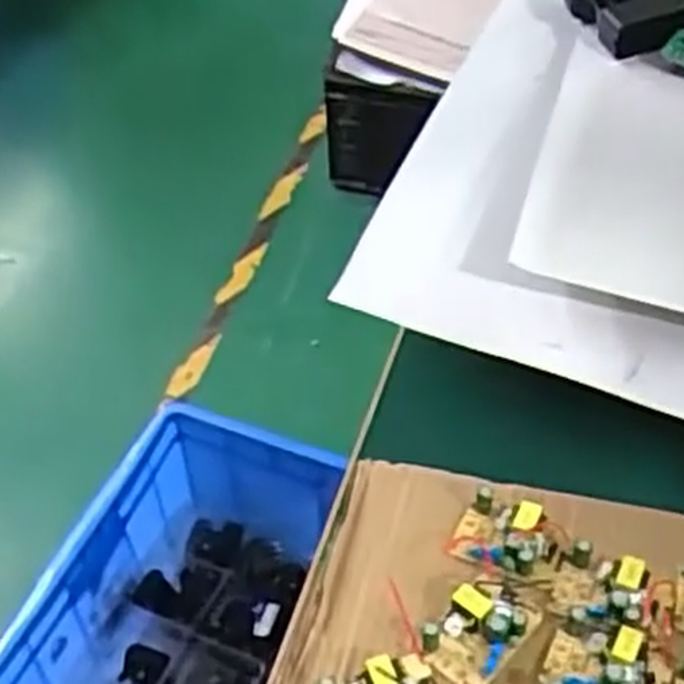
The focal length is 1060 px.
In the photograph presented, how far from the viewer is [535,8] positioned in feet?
2.692

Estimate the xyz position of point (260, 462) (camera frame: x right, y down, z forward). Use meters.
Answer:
(-0.096, 0.143, 1.248)

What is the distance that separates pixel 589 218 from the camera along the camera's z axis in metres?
0.794

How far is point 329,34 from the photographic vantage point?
1849mm

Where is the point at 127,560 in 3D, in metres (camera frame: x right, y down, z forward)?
(-0.246, 0.251, 1.213)

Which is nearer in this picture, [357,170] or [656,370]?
[656,370]

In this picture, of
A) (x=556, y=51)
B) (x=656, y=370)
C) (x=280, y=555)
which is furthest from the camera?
(x=280, y=555)

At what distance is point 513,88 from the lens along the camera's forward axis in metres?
0.742

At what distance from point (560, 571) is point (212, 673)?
81.1 centimetres

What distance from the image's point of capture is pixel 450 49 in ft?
5.509

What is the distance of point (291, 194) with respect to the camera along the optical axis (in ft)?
6.305

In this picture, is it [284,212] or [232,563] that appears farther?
[284,212]

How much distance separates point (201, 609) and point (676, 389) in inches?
30.74

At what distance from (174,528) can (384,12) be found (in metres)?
0.922

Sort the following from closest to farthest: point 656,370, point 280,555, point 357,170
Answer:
point 656,370 < point 280,555 < point 357,170

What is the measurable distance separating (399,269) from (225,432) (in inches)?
23.74

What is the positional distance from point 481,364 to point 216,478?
27.52 inches

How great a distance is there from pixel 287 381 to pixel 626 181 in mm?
898

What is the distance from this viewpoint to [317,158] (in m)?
1.870

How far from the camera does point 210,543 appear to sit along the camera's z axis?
131.0cm

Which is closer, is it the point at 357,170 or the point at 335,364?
the point at 335,364

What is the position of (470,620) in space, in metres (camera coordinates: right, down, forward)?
(0.056, 0.122, 0.456)

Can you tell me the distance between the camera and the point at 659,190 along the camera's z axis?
30.78 inches
